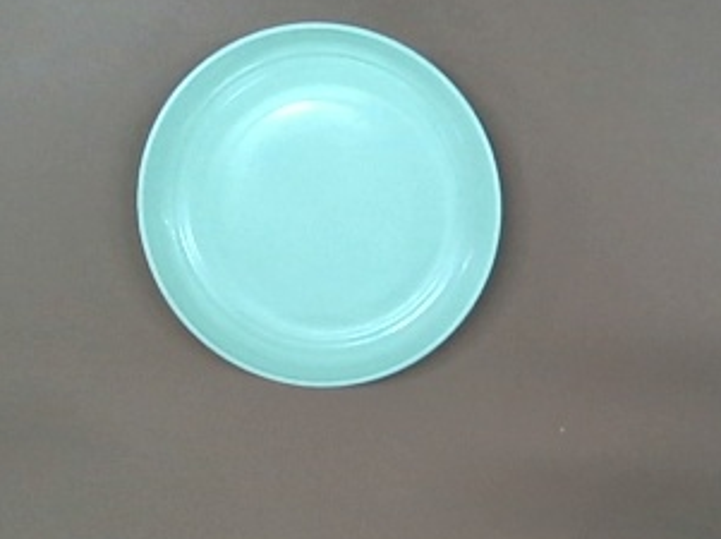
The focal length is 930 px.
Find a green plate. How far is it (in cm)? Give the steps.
Position in the image: (317, 204)
Edges: (137, 204), (501, 204)
Span in pixels = 501 - 137 = 364 px
Real span ≈ 20.0 cm
Depth = focal length · real span / span in pixels = 930 · 20.0 / 364 = 51.1 cm
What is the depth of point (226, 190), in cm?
52.3
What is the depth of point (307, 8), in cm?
50.9
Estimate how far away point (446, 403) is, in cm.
55.6
